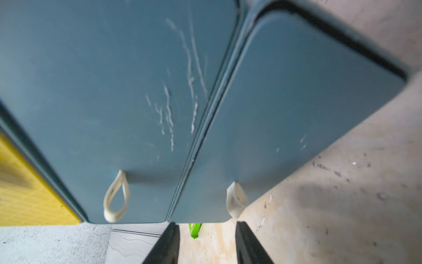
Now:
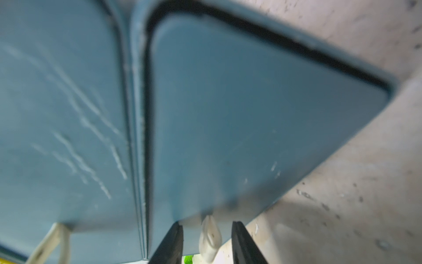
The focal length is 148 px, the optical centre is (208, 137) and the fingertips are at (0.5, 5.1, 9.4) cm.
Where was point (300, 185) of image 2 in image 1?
[317, 158]
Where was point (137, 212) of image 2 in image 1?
[184, 168]
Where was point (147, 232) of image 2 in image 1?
[181, 191]
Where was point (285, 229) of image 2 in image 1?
[299, 195]
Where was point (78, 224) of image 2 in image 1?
[134, 175]
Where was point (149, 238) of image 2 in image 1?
[179, 198]
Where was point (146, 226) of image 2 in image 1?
[183, 184]
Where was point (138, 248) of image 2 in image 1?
[167, 207]
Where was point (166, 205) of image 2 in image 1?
[207, 165]
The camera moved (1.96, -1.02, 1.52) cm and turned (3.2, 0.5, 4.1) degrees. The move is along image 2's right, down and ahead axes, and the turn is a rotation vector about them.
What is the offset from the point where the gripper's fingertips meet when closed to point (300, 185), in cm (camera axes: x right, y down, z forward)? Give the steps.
In image 1: (317, 158)
Lens distortion: small
Without the rotation = (317, 158) rotated by (-3.2, -0.5, -4.1) degrees = (317, 158)
Shift in y = 158 - 185 = -27 px
Pixels from centre = 158 - 137 = 21 px
Depth = (focal length * move down - pixels from centre * move ahead) / shift = (148 * (-1.02) - 21 * 1.52) / (-27) = (-150.96 - 31.92) / (-27) = -182.88 / (-27) = 6.8 cm
Right of the camera = (x - centre x) * depth / focal length = (300 - 208) * 6.8 / 148 = 4.2 cm
Down from the camera = (y - centre y) * depth / focal length = (185 - 137) * 6.8 / 148 = 2.2 cm
From the fingertips = (right, down, depth) - fingertips = (4.2, 2.2, 6.8) - (0.5, 5.1, 9.4) = (3.7, -2.9, -2.6) cm
Is that point where the fingertips would close? no
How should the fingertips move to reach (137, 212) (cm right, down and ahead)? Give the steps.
In image 1: (184, 168)
Lens distortion: small
Without the rotation = (184, 168) rotated by (-3.2, -0.5, -4.1) degrees = (185, 179)
Shift in x = 185 - 137 = 48 px
Pixels from centre = 185 - 208 = -23 px
Depth = (focal length * move right - pixels from centre * move ahead) / shift = (148 * 1.96 - (-23) * 1.52) / 48 = (290.08 - (-34.96)) / 48 = 325.04 / 48 = 6.8 cm
Right of the camera ≈ -3.2 cm
Down from the camera ≈ 3.2 cm
From the fingertips = (right, down, depth) - fingertips = (-3.2, 3.2, 6.8) - (0.5, 5.1, 9.4) = (-3.7, -1.9, -2.6) cm
Is that point where the fingertips would close? no
